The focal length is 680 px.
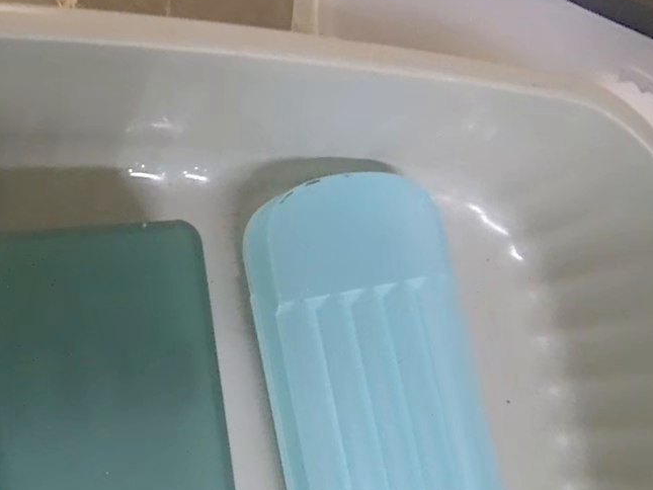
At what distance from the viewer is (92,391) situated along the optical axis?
0.577 feet

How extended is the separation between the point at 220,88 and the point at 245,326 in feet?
0.25

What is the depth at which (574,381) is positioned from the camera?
1.000 ft

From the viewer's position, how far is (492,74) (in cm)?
23.5

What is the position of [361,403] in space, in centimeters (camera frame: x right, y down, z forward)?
(0.8, 4.8, 22.8)

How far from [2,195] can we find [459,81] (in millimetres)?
142

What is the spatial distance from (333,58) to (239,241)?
0.07 m

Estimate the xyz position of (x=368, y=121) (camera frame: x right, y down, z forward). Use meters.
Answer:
(0.010, -0.036, 0.234)

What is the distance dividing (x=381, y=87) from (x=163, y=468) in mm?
122

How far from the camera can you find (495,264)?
1.001ft

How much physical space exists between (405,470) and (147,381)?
9.2 centimetres

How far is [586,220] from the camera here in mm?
292

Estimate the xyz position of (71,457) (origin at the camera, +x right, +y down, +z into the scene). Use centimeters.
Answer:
(-6.8, 5.4, 16.9)

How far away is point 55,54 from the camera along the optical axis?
157 mm

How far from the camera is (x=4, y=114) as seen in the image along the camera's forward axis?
0.17 metres

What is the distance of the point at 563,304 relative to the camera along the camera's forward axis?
0.31m

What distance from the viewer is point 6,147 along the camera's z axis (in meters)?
0.19
